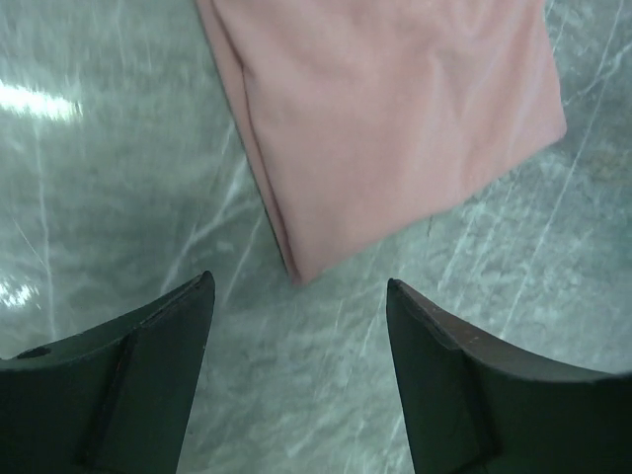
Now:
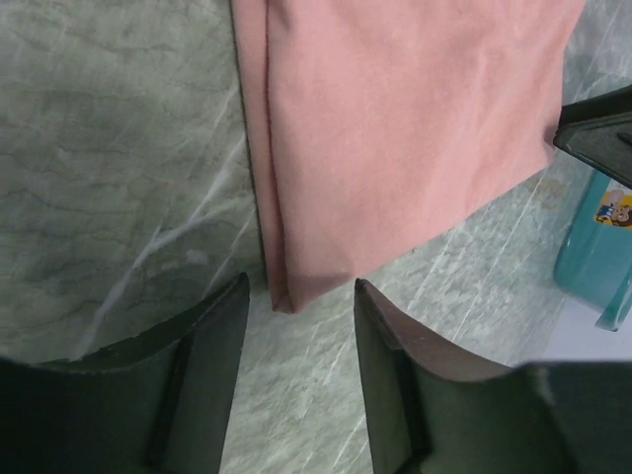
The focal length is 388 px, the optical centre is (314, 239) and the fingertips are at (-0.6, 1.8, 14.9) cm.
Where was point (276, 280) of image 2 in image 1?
[289, 261]
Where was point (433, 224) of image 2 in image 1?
[422, 203]
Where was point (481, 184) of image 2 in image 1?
[476, 164]
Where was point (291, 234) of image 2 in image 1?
[289, 221]
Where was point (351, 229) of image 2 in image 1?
[339, 215]
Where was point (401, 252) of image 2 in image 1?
[394, 228]
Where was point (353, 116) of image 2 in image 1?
[325, 129]
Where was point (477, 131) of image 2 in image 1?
[457, 120]
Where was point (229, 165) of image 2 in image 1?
[238, 178]
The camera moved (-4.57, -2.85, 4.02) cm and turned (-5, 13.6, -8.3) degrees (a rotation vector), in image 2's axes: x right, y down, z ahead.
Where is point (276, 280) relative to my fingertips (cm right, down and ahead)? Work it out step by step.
Match in image 1: (289, 261)
Lens distortion: small
Corrected for the turn = (289, 261) rotated by (5, -13.6, 8.3) degrees = (193, 216)
Shift in x = 193 - 276 = -83 px
Pixels from centre = 193 - 314 = -121 px
Depth = (focal length × move right - pixels from centre × move ahead) / shift = (388 × (-4.57) - (-121) × 4.02) / (-83) = (-1773.16 - (-486.42)) / (-83) = -1286.74 / (-83) = 15.5 cm
Right of the camera = (x - centre x) × depth / focal length = (276 - 314) × 15.5 / 388 = -1.5 cm
Down from the camera = (y - centre y) × depth / focal length = (280 - 239) × 15.5 / 388 = 1.6 cm
From the fingertips = (right, down, depth) - fingertips = (-1.5, 1.6, 15.5) - (-0.6, 1.8, 14.9) = (-0.9, -0.2, 0.6) cm
Between the fingers? yes
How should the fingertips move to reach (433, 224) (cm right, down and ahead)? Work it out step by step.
Match in image 1: (422, 203)
Lens distortion: small
Corrected for the turn = (422, 203) rotated by (5, -13.6, 8.3) degrees = (334, 180)
Shift in x = 334 - 433 = -99 px
Pixels from centre = 334 - 314 = 20 px
Depth = (focal length × move right - pixels from centre × move ahead) / shift = (388 × (-4.57) - 20 × 4.02) / (-99) = (-1773.16 - 80.4) / (-99) = -1853.56 / (-99) = 18.7 cm
Right of the camera = (x - centre x) × depth / focal length = (433 - 314) × 18.7 / 388 = 5.7 cm
Down from the camera = (y - centre y) × depth / focal length = (224 - 239) × 18.7 / 388 = -0.7 cm
From the fingertips = (right, down, depth) - fingertips = (5.7, -0.7, 18.7) - (-0.6, 1.8, 14.9) = (6.3, -2.5, 3.8) cm
Between the fingers? no
